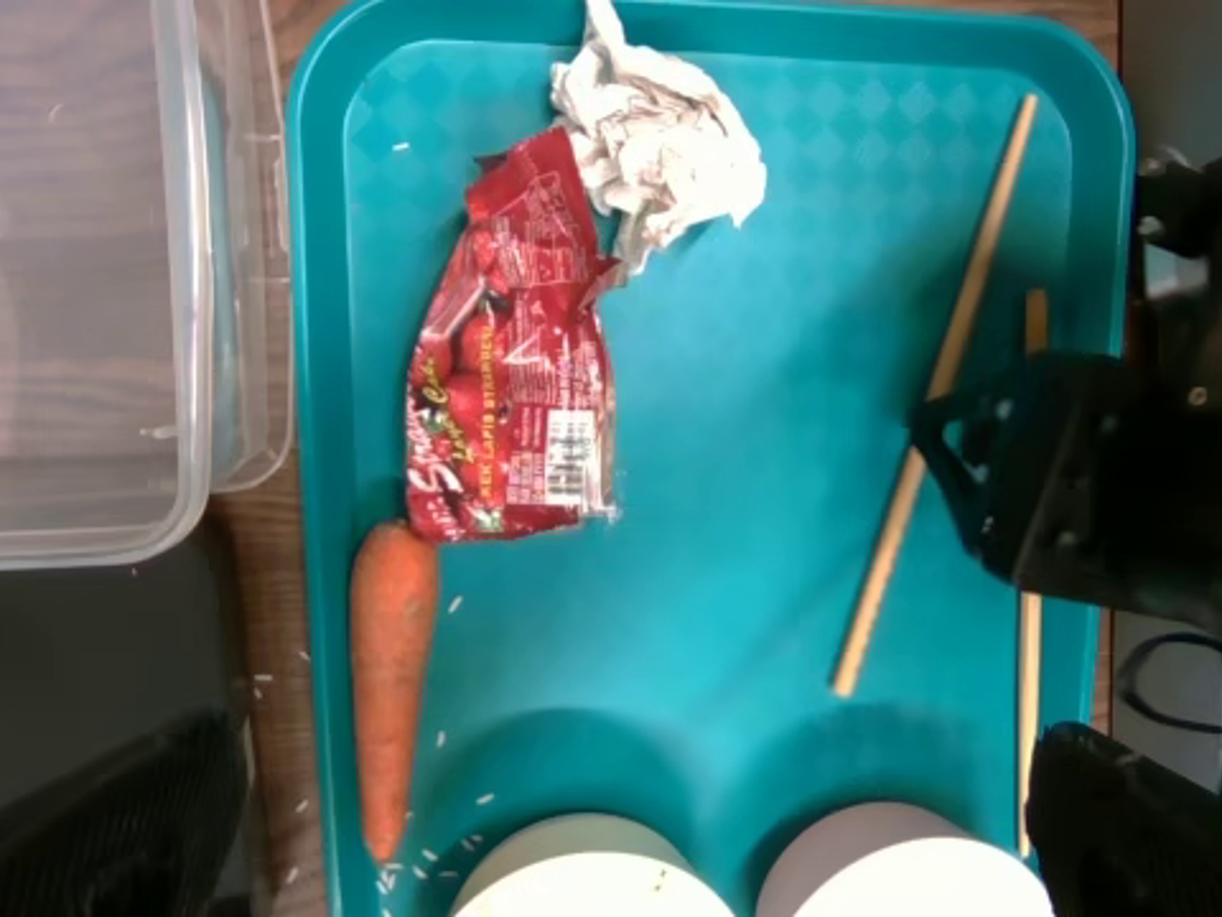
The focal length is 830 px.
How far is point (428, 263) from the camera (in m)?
0.29
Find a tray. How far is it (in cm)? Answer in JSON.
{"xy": [627, 701], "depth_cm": 32.4}
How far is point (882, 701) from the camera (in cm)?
34.0
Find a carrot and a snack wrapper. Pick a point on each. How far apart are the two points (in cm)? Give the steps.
Carrot: at (395, 564), depth: about 27.8 cm
Snack wrapper: at (510, 393), depth: about 28.0 cm
Gap across the image: about 6.9 cm
Depth gap = 28.0 - 27.8 = 0.2 cm
Straight-line distance = sqrt(gap across the image^2 + depth gap^2) = sqrt(6.9^2 + 0.2^2) = 6.9 cm
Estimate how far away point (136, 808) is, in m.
0.08
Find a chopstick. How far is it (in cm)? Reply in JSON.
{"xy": [968, 304], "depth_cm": 32.1}
